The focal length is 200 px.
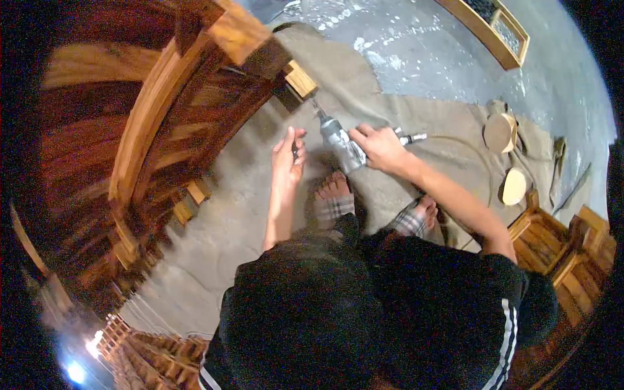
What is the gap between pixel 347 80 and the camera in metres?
0.437

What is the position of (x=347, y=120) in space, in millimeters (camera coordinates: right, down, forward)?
(72, -169, 461)

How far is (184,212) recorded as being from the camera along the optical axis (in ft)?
1.980

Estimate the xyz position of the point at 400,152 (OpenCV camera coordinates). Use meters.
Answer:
(0.167, -0.076, 0.374)

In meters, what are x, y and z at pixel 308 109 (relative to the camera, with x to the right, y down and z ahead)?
(-0.024, -0.203, 0.475)

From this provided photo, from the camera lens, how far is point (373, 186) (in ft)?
1.693

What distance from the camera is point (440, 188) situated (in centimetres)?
32.0

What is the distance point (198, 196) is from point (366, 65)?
0.634m

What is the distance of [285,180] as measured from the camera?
1.312 ft

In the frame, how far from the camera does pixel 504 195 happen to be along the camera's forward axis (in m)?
0.428

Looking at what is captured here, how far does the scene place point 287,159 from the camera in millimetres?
409

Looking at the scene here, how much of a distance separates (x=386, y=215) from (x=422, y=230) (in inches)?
4.40

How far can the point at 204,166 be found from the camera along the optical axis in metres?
0.547

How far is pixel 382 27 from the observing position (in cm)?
38.0
